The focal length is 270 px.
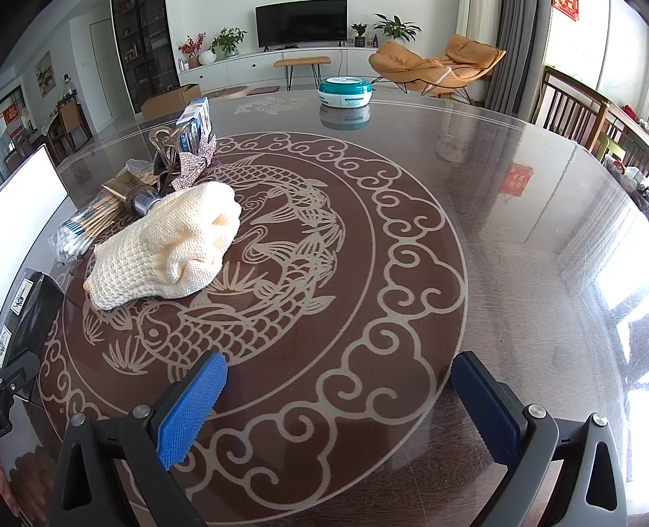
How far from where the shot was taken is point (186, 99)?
2.03 m

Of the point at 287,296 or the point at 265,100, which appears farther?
the point at 265,100

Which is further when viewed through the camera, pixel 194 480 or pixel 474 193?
pixel 474 193

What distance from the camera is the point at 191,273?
12.4 centimetres

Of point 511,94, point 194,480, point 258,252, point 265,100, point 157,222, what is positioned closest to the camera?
point 194,480

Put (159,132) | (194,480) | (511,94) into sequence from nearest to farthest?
(194,480)
(159,132)
(511,94)

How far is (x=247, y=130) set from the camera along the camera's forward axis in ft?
0.92

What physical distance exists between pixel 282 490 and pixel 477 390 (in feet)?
0.28

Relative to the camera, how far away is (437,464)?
0.08m

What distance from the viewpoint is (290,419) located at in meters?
0.10

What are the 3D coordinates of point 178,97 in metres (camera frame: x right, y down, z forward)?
(-1.457, -1.657, 1.974)

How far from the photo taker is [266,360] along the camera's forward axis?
0.12 metres

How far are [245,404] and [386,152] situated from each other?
0.748 ft

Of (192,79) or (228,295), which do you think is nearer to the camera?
(228,295)

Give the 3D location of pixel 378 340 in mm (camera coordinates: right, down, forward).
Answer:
(25, 36, 119)

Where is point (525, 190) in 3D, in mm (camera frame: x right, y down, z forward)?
(193, -75, 198)

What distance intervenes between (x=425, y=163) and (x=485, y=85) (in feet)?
8.72

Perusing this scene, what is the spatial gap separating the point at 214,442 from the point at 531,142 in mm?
491

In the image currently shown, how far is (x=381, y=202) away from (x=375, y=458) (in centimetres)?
15.6

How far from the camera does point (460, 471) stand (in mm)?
76

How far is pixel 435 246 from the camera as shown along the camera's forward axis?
0.504 ft

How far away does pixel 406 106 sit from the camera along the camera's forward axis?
0.33 meters

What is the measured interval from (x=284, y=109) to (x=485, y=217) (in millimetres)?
294
